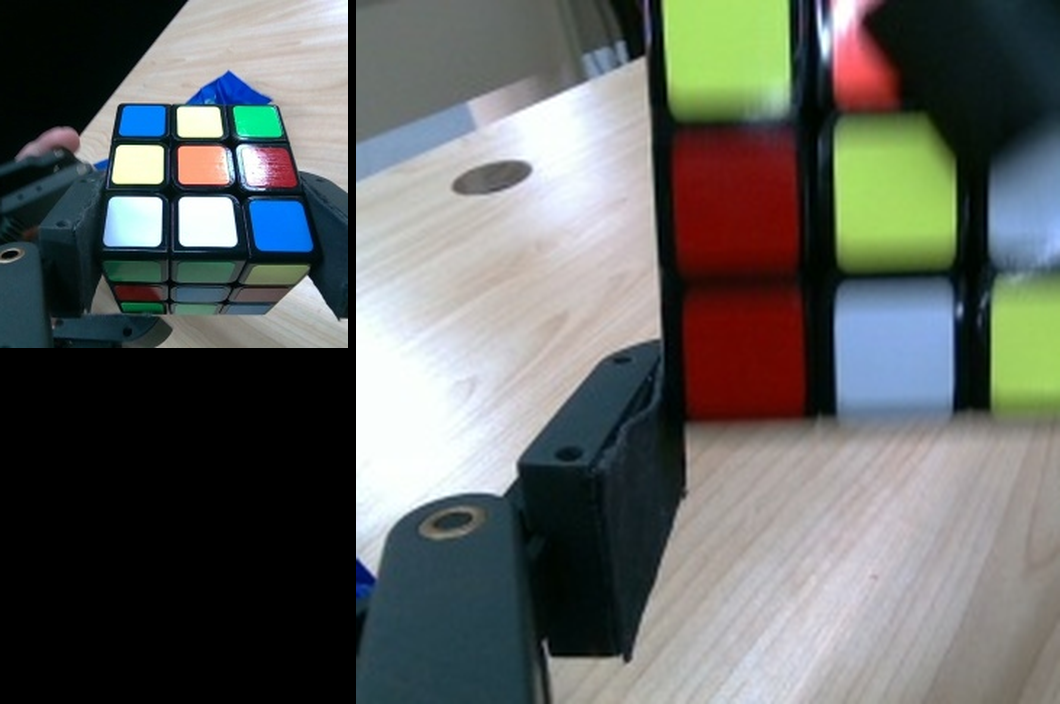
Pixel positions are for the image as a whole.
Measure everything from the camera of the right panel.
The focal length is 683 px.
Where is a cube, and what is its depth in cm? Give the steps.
Location: (888, 237)
Edge pixels: (897, 114), (897, 271)
Apparent span = 271 − 114 = 157 px
Physical span ≈ 2.1 cm
Distance from the camera = focal length × physical span ÷ apparent span = 683 × 2.1 ÷ 157 = 9.1 cm
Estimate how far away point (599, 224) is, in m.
0.369
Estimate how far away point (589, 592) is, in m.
0.074
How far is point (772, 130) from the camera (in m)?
0.092
